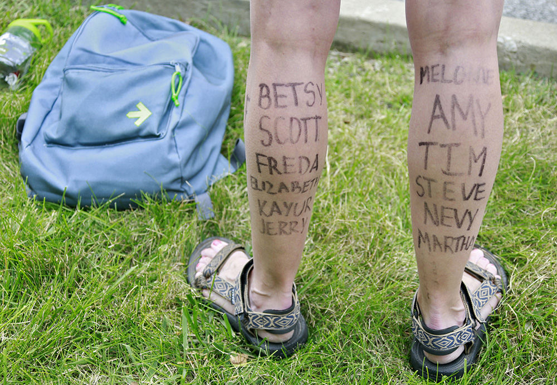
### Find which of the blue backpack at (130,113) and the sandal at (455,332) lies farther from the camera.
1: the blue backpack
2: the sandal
1: the blue backpack

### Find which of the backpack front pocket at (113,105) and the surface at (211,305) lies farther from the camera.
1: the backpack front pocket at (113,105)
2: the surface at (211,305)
1: the backpack front pocket at (113,105)

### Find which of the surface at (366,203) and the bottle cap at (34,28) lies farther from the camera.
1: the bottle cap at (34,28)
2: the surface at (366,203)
1: the bottle cap at (34,28)

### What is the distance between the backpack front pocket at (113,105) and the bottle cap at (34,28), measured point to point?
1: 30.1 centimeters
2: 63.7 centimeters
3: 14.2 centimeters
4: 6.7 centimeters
1: 30.1 centimeters

